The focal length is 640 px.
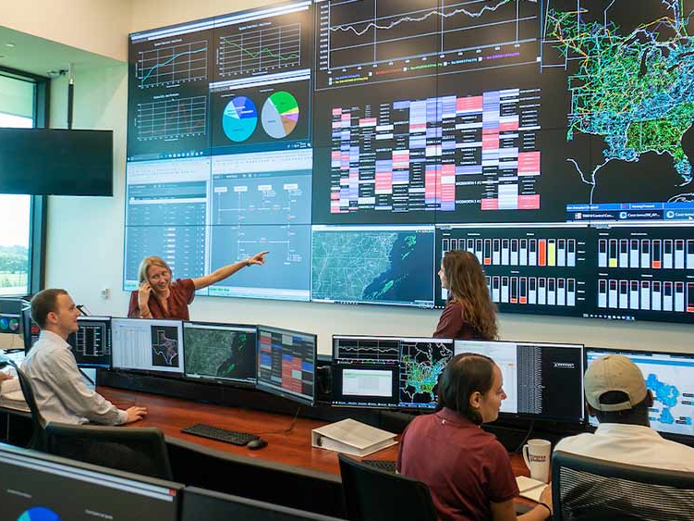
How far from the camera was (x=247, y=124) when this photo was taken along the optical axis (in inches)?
196

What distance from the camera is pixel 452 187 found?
13.3 feet

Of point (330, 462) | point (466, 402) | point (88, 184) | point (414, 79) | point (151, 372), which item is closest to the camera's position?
point (466, 402)

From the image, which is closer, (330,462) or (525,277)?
(330,462)

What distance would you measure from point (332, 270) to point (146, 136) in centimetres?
225

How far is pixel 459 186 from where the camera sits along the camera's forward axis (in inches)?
158

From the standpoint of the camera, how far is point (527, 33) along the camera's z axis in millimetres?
3779

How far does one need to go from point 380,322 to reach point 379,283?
270 mm

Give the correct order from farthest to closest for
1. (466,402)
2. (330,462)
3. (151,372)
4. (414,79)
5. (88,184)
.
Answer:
(88,184) → (414,79) → (151,372) → (330,462) → (466,402)

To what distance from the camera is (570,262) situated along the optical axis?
3.63m

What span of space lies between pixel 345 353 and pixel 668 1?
2.55m

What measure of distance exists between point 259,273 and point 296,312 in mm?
444

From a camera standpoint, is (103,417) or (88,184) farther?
(88,184)

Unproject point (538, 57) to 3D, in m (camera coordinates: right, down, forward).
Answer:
(1.13, -1.20, 3.74)

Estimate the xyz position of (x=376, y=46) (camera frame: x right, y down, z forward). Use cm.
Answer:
(20, -146, 435)

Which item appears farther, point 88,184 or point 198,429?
point 88,184

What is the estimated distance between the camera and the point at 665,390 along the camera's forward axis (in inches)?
84.9

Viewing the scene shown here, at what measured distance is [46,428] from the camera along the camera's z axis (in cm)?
181

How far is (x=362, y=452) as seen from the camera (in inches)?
93.9

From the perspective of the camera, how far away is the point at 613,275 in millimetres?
3514

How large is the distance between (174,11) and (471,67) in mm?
2853

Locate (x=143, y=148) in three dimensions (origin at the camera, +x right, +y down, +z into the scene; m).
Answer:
(-1.77, -0.98, 5.59)

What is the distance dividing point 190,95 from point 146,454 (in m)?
4.06
